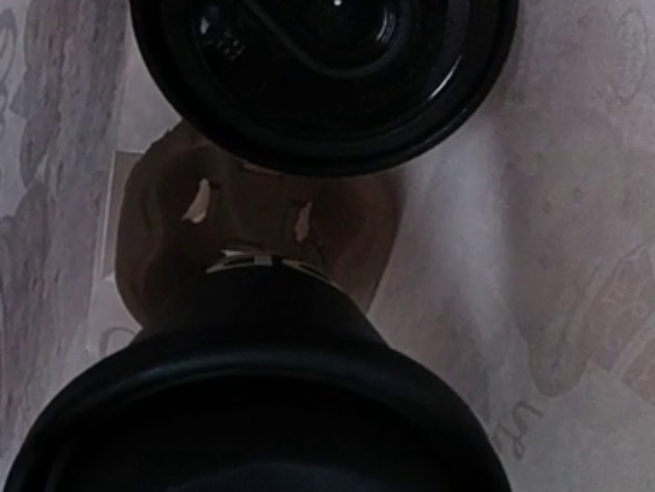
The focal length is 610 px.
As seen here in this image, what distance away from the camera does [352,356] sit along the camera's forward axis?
81 millimetres

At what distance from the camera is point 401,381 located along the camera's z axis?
0.08 metres

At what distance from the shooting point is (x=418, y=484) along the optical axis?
0.241ft

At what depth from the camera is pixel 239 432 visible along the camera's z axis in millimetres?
70

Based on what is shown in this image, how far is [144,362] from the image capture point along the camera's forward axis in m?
0.08

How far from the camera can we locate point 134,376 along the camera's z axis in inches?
3.04

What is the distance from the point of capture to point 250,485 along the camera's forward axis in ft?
0.22

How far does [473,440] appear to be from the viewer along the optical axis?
0.09 meters

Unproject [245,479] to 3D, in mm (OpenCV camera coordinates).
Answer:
(-9, 27, 66)

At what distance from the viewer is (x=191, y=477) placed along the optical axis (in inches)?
2.57
